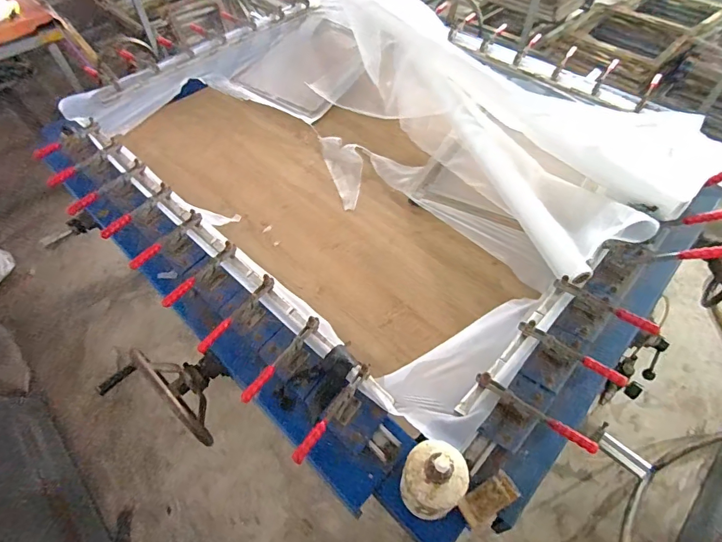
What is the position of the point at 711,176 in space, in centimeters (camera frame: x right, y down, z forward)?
(85.3, -23.1, 101.0)

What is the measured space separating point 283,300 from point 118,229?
19.90 inches

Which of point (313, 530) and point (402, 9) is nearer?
point (313, 530)

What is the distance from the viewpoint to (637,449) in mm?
1402

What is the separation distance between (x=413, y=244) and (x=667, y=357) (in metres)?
1.236

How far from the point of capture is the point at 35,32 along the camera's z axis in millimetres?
1767

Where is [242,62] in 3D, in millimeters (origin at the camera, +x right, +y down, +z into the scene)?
(-473, -831, 1625)

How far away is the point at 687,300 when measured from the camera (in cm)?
167.9

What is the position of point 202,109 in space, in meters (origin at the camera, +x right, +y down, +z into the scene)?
(-0.582, -0.595, 1.500)

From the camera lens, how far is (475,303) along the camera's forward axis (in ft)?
3.422

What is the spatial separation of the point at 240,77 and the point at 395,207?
0.850 metres

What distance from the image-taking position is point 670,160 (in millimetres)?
1101

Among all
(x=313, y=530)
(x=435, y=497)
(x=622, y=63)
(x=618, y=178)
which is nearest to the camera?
(x=435, y=497)

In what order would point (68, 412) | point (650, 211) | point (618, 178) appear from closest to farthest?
point (650, 211)
point (618, 178)
point (68, 412)

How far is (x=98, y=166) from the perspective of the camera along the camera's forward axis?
1208mm

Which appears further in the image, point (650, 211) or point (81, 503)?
point (81, 503)

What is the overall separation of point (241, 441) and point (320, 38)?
159.4 centimetres

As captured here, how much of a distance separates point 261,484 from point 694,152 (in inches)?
62.77

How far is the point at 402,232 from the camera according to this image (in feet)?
3.959

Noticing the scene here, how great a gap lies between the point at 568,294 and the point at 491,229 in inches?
11.04

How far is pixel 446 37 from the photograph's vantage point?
62.60 inches

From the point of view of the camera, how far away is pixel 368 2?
65.23 inches

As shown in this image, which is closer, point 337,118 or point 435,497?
point 435,497
